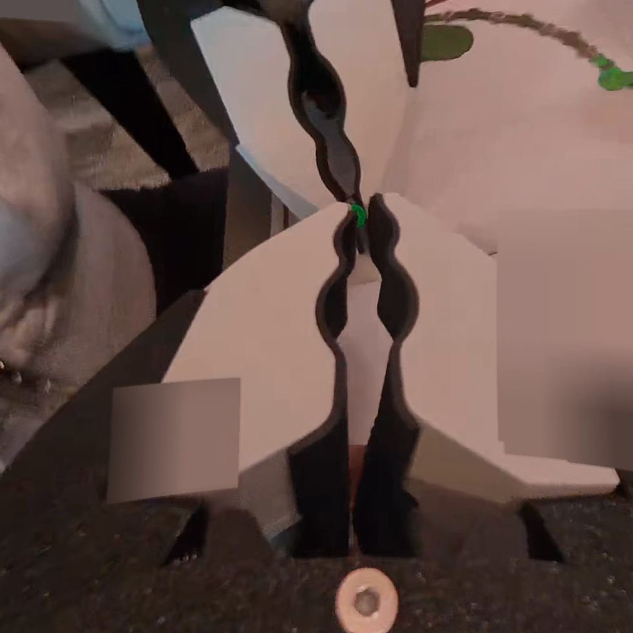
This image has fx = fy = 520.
> I need to know which is nearer the camera, the surface at (477,503) or the surface at (85,302).
The surface at (477,503)
> Could you estimate how far the surface at (610,179) is from the camera in cm?
16.7cm
> Who's farther from the camera here, the surface at (244,198) or the surface at (307,242)?
The surface at (244,198)
> Of the surface at (309,338) and the surface at (439,206), which is a longer way from the camera?
The surface at (439,206)
> Report the point-to-point distance between the surface at (309,338) and the surface at (477,503). (Unit: cm)
3.5cm
> how far apart the surface at (85,302) and the surface at (244,198)
(Unit: cm)
9.6cm
> Distance from the surface at (307,242) to the surface at (439,206) in cm?
9.9cm
